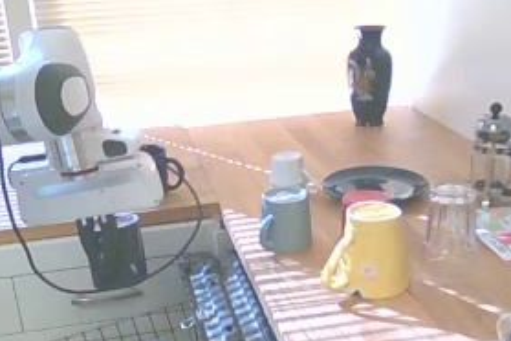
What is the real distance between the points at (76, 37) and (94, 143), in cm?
13.7
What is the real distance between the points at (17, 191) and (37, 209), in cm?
3.6
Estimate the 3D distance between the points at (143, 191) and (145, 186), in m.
0.009
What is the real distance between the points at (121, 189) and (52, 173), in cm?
9.7
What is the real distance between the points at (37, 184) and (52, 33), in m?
0.21
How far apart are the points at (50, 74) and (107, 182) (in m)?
0.19
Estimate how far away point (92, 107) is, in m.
0.95
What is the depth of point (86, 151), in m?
0.94
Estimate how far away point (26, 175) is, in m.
0.98
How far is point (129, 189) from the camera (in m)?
0.98
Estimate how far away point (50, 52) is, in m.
0.87
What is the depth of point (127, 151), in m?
0.94
